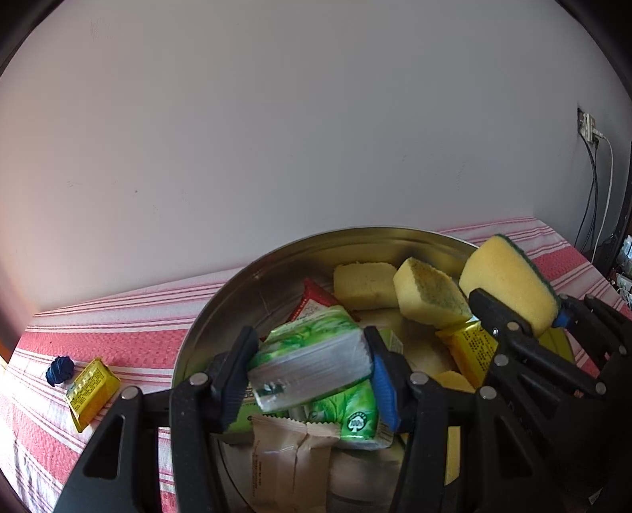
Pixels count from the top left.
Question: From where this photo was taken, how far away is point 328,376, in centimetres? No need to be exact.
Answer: Close to 9 centimetres.

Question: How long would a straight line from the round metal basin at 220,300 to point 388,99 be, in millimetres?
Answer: About 261 millimetres apart.

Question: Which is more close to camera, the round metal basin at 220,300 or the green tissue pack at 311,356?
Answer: The green tissue pack is closest.

